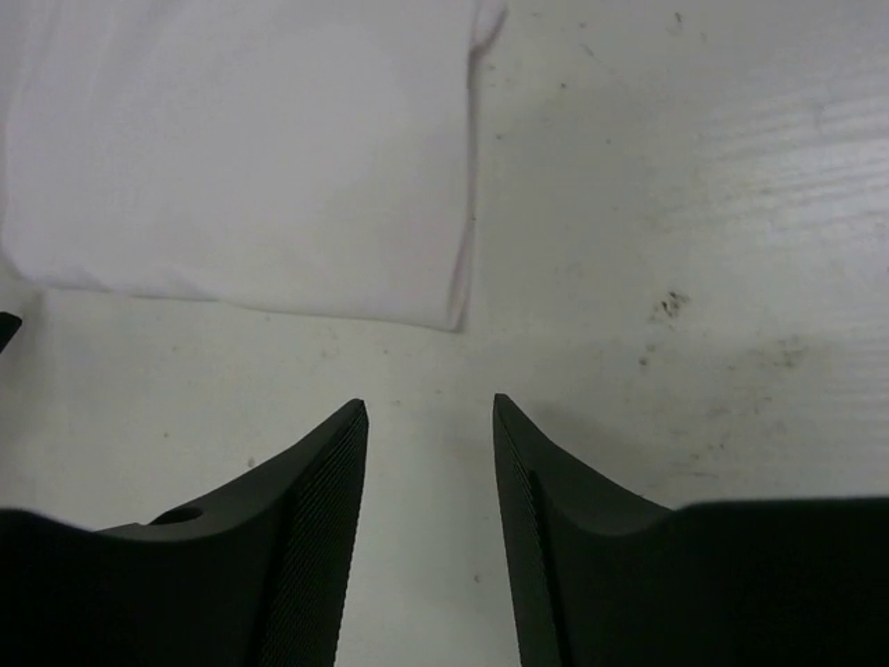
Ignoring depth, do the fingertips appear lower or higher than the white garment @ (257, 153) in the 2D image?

In the 2D image, the fingertips appear lower than the white garment @ (257, 153).

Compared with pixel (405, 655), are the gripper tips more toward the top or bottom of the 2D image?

The gripper tips are nearer the top of the 2D image than pixel (405, 655).

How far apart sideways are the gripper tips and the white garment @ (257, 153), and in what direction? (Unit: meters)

Probably 0.078m to the left.

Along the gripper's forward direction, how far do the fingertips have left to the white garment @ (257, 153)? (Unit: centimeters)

About 13.8cm.

